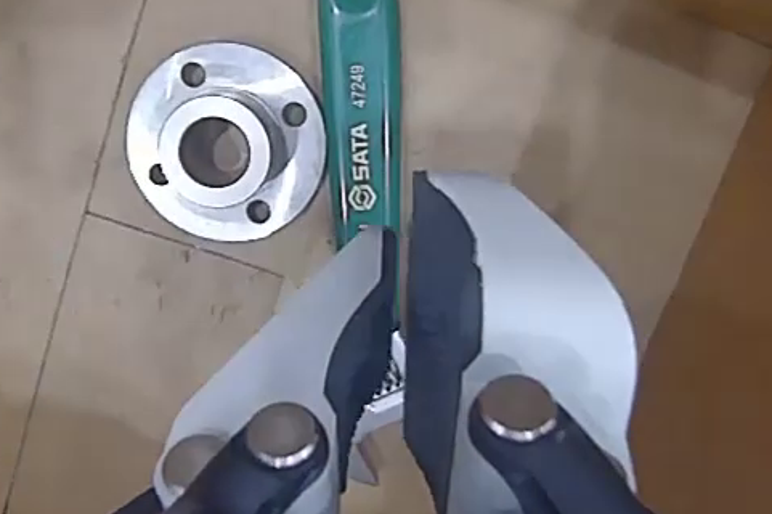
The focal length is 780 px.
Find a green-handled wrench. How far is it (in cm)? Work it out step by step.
Position in the image: (358, 93)
Edge pixels: (322, 98), (401, 93)
Size in the image = √((401 - 322)² + (98 - 93)²) = 79 px
True size ≈ 2.2 cm
Depth = focal length · true size / size in the image = 780 · 2.2 / 79 = 21.7 cm
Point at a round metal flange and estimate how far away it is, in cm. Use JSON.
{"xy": [222, 145], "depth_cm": 22.4}
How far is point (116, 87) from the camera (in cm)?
21.9
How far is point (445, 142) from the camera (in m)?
0.223
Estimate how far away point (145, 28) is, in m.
0.216
